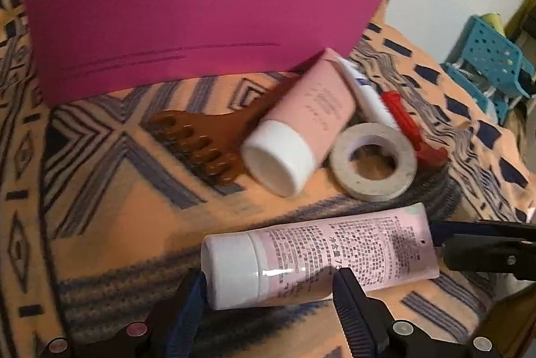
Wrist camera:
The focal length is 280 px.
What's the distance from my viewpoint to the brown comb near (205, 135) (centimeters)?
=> 16.6cm
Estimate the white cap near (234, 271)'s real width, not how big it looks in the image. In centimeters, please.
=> 2.2cm
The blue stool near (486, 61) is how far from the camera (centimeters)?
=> 63.8cm
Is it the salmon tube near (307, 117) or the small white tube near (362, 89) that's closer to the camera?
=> The salmon tube
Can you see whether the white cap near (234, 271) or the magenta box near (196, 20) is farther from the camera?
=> The magenta box
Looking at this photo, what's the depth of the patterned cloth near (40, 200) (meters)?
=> 0.122m
